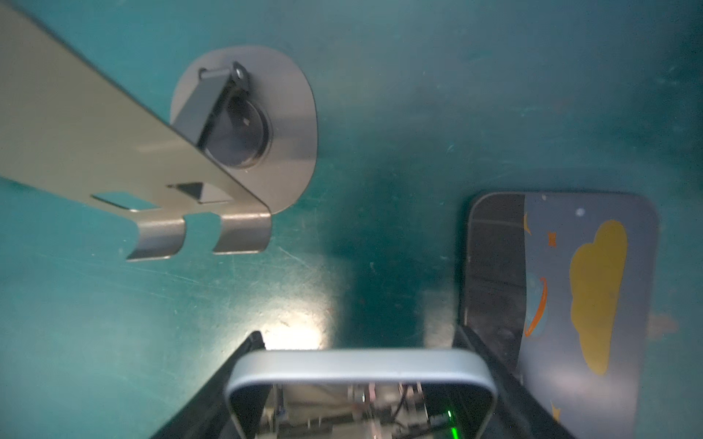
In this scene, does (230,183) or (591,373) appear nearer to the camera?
(230,183)

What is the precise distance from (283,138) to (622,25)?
0.504 feet

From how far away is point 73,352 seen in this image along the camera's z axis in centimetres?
16.3

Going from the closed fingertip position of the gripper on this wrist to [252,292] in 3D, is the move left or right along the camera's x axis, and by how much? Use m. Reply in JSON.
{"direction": "left", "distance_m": 0.056}

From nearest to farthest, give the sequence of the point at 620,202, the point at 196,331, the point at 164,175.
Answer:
the point at 164,175
the point at 620,202
the point at 196,331

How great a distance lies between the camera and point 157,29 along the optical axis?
13.5 centimetres

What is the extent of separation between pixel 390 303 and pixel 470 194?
0.064m

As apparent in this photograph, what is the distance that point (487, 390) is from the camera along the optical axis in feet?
0.210

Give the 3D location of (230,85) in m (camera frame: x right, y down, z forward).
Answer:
(-0.054, -0.048, 0.109)

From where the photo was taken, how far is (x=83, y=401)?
16.4 centimetres

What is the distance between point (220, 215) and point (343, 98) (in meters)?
0.075

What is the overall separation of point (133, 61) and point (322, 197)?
13.1cm

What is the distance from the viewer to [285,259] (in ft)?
0.435

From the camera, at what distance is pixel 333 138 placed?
0.124 metres

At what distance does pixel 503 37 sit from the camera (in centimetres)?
10.8

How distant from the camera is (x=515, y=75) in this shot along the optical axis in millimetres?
108

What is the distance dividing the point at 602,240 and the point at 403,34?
12.0 cm

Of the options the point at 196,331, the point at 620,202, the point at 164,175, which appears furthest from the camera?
the point at 196,331

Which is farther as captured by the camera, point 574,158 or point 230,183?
point 574,158

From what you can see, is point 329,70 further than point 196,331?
No

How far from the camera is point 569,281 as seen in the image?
0.106m

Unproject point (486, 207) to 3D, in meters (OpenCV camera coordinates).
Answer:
(0.058, 0.003, 0.109)

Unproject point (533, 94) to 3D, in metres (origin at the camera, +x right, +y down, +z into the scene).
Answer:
(0.079, -0.044, 0.108)

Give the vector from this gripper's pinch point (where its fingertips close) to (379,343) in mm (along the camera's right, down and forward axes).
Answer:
(15, 18, 33)

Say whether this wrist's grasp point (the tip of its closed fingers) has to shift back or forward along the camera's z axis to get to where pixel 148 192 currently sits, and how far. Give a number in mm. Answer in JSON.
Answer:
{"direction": "back", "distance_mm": 19}

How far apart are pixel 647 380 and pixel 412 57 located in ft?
0.562

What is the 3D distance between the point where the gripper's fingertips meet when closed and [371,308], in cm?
3.4
